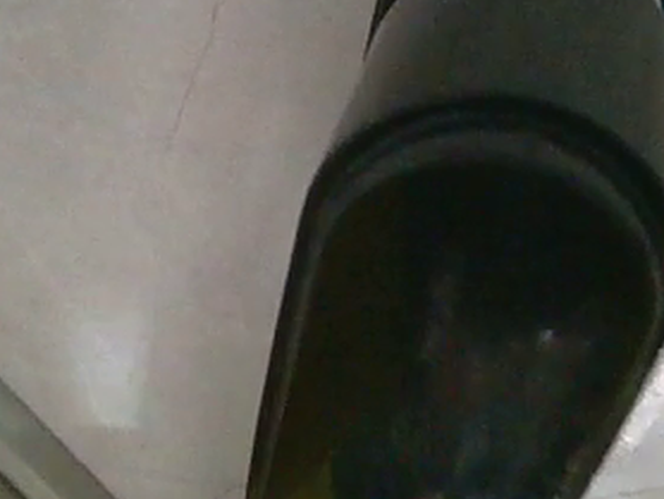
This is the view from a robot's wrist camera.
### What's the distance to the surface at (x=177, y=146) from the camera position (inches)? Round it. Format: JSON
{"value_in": 5}

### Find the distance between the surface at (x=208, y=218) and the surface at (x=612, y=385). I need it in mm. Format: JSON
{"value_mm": 86}

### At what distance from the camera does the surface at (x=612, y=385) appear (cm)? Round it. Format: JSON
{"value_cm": 6}

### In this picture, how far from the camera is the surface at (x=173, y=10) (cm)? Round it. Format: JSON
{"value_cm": 12}

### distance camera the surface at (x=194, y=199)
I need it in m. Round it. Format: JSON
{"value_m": 0.14}

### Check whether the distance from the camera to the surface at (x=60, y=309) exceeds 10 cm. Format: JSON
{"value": true}

